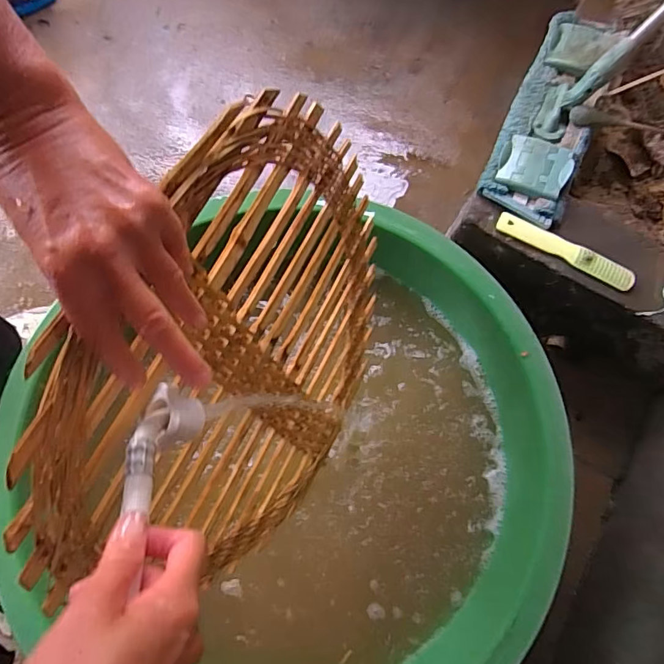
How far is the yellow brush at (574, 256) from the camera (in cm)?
72.5
